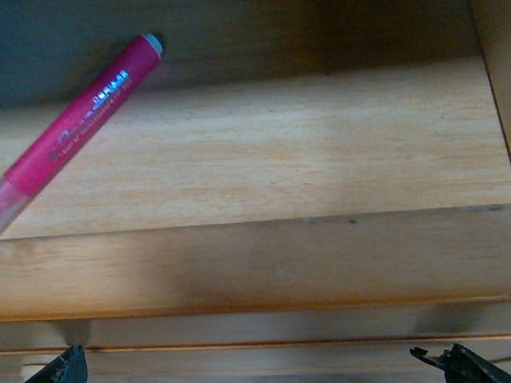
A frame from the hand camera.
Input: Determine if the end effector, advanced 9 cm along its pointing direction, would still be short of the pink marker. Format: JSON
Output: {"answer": true}
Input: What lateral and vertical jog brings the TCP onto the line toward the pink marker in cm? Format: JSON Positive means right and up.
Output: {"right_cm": -8, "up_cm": 2}
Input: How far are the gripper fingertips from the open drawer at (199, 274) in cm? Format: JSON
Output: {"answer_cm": 4}
